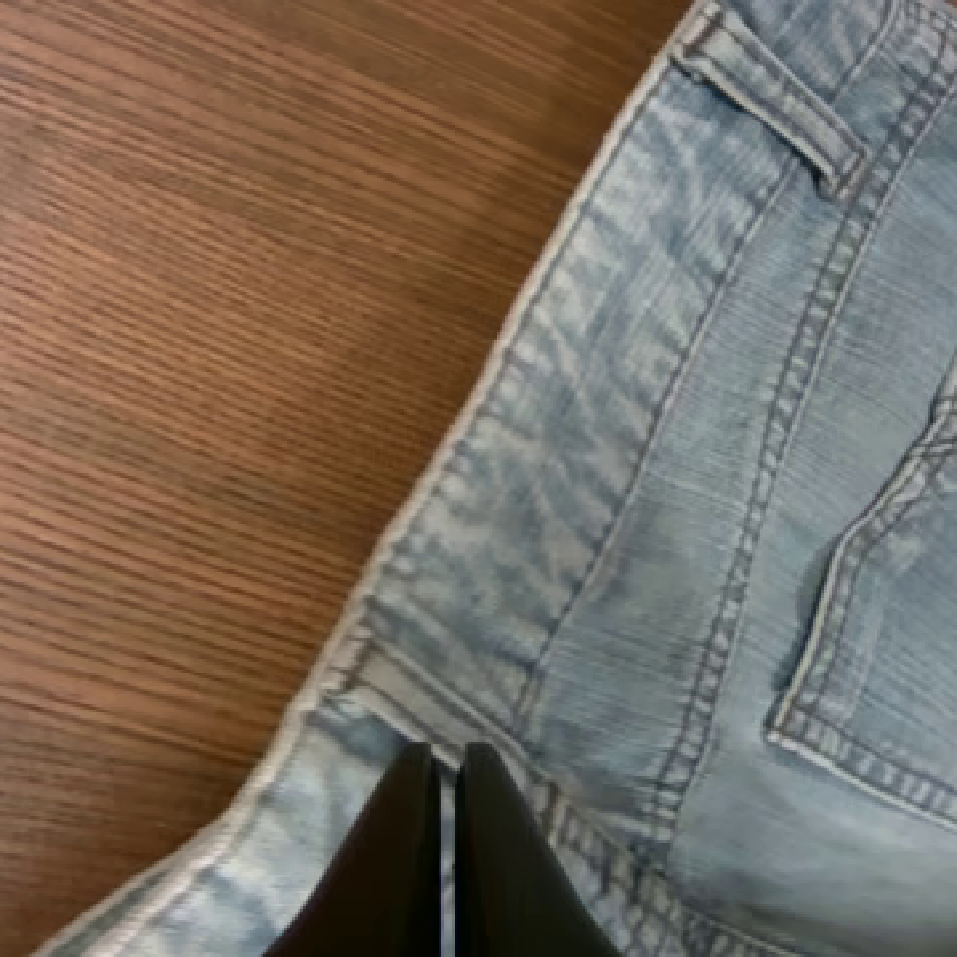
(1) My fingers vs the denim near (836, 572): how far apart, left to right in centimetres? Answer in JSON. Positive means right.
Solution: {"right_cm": 9.4}
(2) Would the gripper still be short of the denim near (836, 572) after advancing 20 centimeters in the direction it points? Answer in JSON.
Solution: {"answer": false}
